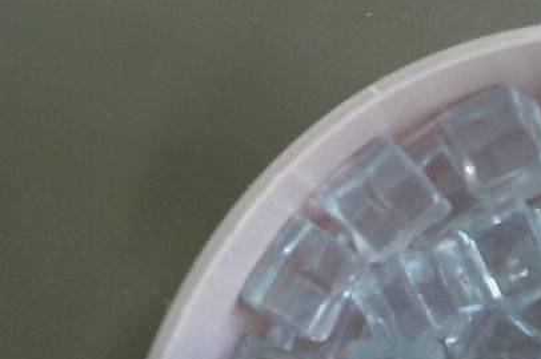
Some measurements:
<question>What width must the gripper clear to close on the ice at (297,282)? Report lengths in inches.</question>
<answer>0.9</answer>
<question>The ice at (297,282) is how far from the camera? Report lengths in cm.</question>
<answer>16.1</answer>
